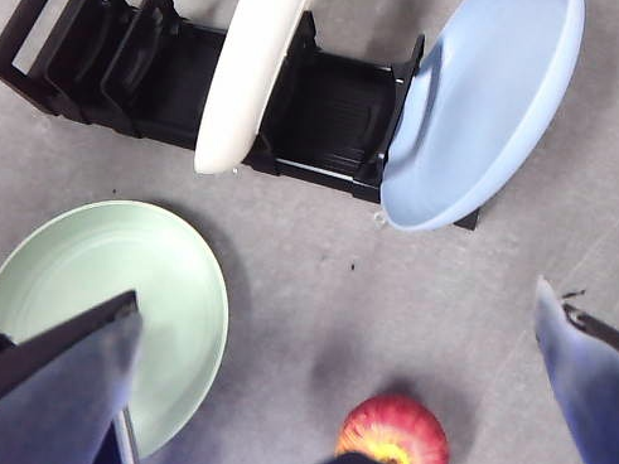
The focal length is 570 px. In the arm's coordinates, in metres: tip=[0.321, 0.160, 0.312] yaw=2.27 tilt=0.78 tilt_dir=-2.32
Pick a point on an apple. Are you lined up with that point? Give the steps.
Apple: at (393, 433)
Going straight down, the gripper lands at: (383, 391)
Gap right in the picture ≈ 0.006 m
Gap up in the picture ≈ -0.024 m
Picture right, in the arm's axes = (cos(yaw), sin(yaw)) = (cos(2.27), sin(2.27)) = (-0.644, 0.765)
Picture up, in the arm's axes = (-sin(yaw), cos(yaw)) = (-0.765, -0.644)
Move = gap right * picture right + gap up * picture up = 0.006 * (-0.644, 0.765) + (-0.024) * (-0.765, -0.644) = (0.014, 0.020) m
New position = tip + move = (0.321, 0.160) + (0.014, 0.020) = (0.335, 0.180) m
Distance to move = sqrt(0.014^2 + 0.020^2) = 0.024 m
Lined up (within 0.02 m)? 0.024 >= 0.02, so no
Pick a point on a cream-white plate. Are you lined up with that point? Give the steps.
Cream-white plate: at (261, 29)
Going straight down, the gripper lands at: (383, 391)
Gap right in the picture ≈ -0.057 m
Gap up in the picture ≈ 0.170 m
Picture right, in the arm's axes = (cos(yaw), sin(yaw)) = (cos(2.27), sin(2.27)) = (-0.644, 0.765)
Picture up, in the arm's axes = (-sin(yaw), cos(yaw)) = (-0.765, -0.644)
Move = gap right * picture right + gap up * picture up = -0.057 * (-0.644, 0.765) + 0.170 * (-0.765, -0.644) = (-0.093, -0.153) m
New position = tip + move = (0.321, 0.160) + (-0.093, -0.153) = (0.228, 0.007) m
Distance to move = sqrt((-0.093)^2 + (-0.153)^2) = 0.179 m
Lined up (within 0.02 m)? 0.179 >= 0.02, so no
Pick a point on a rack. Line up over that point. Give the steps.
Rack: at (121, 62)
Going straight down, the gripper lands at: (383, 391)
Gap right in the picture ≈ -0.200 m
Gap up in the picture ≈ 0.241 m
Picture right, in the arm's axes = (cos(yaw), sin(yaw)) = (cos(2.27), sin(2.27)) = (-0.644, 0.765)
Picture up, in the arm's axes = (-sin(yaw), cos(yaw)) = (-0.765, -0.644)
Move = gap right * picture right + gap up * picture up = -0.200 * (-0.644, 0.765) + 0.241 * (-0.765, -0.644) = (-0.056, -0.308) m
New position = tip + move = (0.321, 0.160) + (-0.056, -0.308) = (0.265, -0.148) m
Distance to move = sqrt((-0.056)^2 + (-0.308)^2) = 0.313 m
Already lined up (within 0.02 m)? 0.313 >= 0.02, so no
